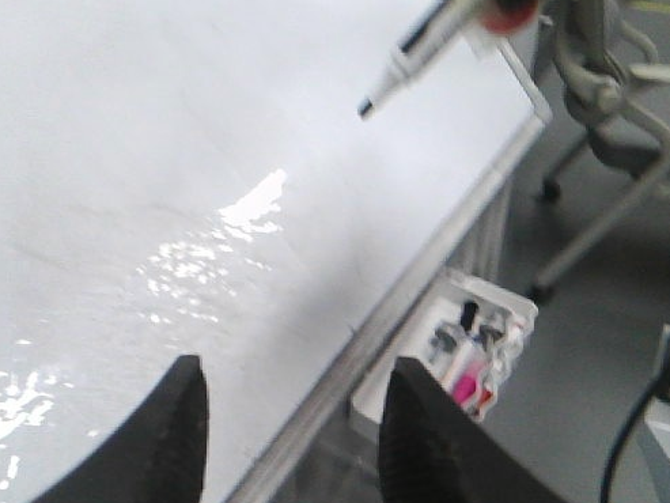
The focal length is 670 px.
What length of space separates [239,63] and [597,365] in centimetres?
148.9

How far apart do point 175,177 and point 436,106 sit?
281 millimetres

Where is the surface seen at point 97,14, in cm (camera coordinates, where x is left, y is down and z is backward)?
(13.4, -13.3, -36.6)

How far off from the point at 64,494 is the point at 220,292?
307mm

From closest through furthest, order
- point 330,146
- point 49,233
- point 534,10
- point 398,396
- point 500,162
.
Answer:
point 398,396 < point 534,10 < point 49,233 < point 330,146 < point 500,162

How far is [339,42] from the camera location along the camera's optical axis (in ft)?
1.664

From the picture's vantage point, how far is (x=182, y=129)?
1.267ft

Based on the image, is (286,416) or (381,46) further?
(381,46)

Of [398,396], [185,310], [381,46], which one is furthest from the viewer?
[381,46]

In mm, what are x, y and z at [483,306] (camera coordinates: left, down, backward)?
(-150, 55, -697)

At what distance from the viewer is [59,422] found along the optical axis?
11.78 inches

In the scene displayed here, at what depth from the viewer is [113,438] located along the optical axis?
0.264 ft

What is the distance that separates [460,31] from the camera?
27.6 centimetres

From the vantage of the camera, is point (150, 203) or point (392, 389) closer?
point (392, 389)

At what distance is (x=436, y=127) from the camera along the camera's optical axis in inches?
22.38

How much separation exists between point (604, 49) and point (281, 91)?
1.109 metres

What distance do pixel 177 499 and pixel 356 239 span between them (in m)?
0.383

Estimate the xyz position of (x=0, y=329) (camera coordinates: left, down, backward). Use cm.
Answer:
(14.7, 3.4, -29.2)

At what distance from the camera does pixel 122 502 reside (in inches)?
2.72

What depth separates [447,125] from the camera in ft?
1.903

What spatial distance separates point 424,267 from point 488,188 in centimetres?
12.8

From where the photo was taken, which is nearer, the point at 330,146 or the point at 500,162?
the point at 330,146

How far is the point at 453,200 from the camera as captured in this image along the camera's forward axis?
55.6 centimetres
